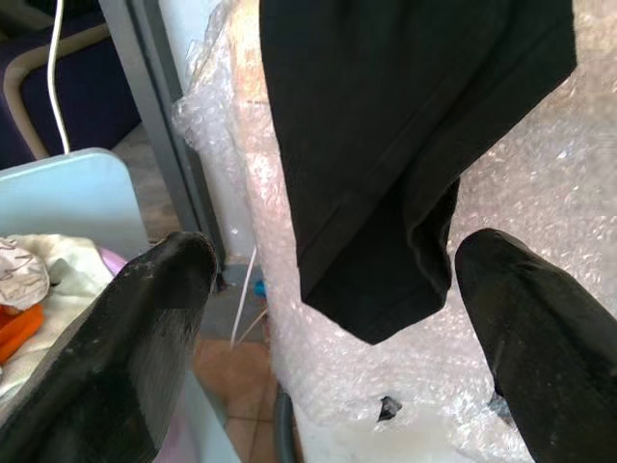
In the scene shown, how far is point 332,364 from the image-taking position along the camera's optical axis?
32.4 cm

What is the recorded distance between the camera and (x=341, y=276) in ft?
0.693

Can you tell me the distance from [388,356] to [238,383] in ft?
2.526

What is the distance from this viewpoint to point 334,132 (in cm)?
18.8

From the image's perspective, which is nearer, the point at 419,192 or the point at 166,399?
the point at 166,399

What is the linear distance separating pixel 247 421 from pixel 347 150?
2.930 ft

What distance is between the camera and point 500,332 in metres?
0.081

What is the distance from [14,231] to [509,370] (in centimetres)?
55.2

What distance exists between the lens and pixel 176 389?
79mm

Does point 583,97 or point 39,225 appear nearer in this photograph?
point 583,97

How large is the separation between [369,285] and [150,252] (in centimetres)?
14.4

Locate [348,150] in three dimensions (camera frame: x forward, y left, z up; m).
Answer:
(0.184, -0.017, 0.037)

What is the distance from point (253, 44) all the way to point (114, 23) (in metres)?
0.682

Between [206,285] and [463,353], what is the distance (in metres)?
0.231

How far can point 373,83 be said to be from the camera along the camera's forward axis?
173 mm

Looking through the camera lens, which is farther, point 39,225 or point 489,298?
point 39,225

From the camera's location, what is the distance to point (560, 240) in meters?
0.213

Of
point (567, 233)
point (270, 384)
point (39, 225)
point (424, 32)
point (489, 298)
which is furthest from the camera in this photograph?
point (270, 384)

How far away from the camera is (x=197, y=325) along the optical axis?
0.306 feet

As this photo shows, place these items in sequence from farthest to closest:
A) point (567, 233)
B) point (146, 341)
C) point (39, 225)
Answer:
point (39, 225), point (567, 233), point (146, 341)

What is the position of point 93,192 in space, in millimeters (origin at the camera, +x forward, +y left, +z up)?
(499, 281, 47)

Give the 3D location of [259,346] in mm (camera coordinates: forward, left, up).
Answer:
(1028, 140, -309)

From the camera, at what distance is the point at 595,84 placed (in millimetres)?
172
